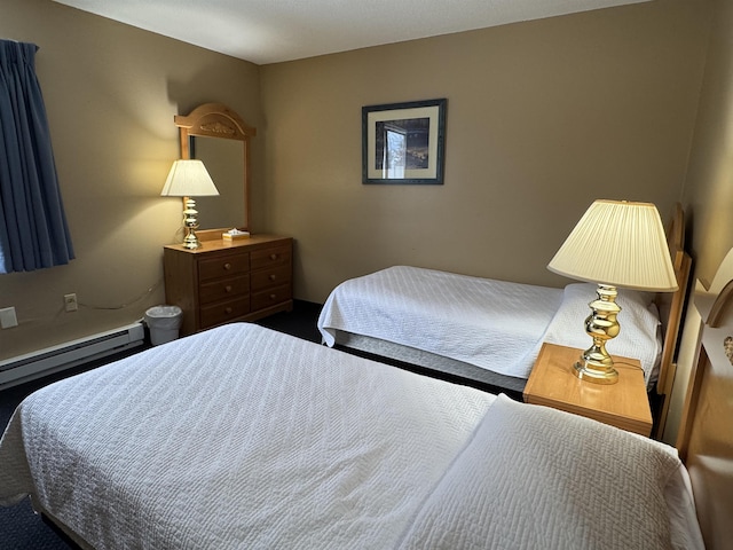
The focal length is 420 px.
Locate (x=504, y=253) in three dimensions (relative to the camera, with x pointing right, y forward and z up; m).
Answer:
(1.08, 3.27, 0.17)

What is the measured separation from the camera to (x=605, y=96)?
278 centimetres

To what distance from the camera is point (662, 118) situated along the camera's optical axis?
2.65m

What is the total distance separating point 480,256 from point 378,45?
1.95 m

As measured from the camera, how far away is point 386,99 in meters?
3.55

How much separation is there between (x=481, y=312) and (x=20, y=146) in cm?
293

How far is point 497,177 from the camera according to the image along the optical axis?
3.20 m

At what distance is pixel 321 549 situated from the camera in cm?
85

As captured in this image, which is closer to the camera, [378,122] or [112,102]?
[112,102]

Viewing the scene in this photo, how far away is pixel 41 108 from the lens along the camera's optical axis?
8.48ft

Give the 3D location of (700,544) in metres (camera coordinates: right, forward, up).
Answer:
(0.69, 0.86, -0.56)

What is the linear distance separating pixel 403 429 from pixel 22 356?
2.76 meters

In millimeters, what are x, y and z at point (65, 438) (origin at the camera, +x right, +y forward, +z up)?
(-858, 1195, -466)

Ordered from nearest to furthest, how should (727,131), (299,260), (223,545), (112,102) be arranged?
(223,545), (727,131), (112,102), (299,260)

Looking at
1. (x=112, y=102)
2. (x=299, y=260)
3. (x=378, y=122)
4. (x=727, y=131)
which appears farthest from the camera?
(x=299, y=260)

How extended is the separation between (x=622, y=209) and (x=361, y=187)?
2635 mm

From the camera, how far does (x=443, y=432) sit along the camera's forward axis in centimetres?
125

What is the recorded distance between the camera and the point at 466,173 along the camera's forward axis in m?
3.31

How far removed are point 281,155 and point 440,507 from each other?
3.92 meters

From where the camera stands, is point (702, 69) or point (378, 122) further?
point (378, 122)

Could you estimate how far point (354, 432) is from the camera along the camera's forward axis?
124 centimetres

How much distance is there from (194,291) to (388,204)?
1.77 meters
